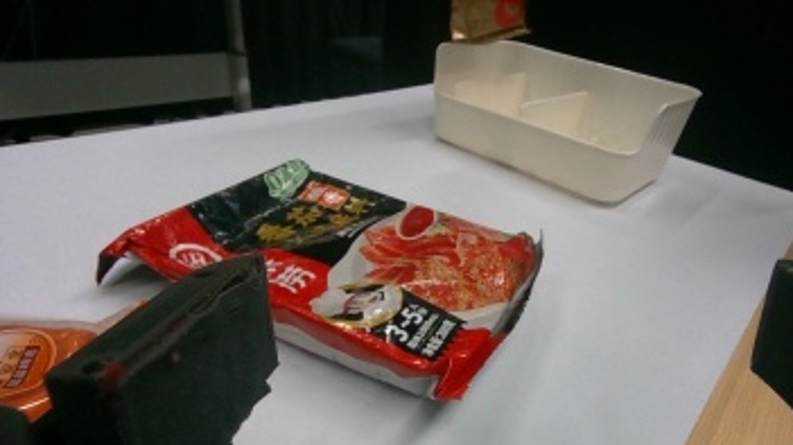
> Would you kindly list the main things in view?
There is a red and black food packet, an orange packet, a cream divided bin, part of a brown package and dark gripper fingers, with a white table surface beneath.
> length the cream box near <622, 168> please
241 mm.
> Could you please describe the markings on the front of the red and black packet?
It has gold and white printed characters, a picture of reddish food and the text "3-5" in white on black.
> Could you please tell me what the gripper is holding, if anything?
Nothing, as far as can be seen
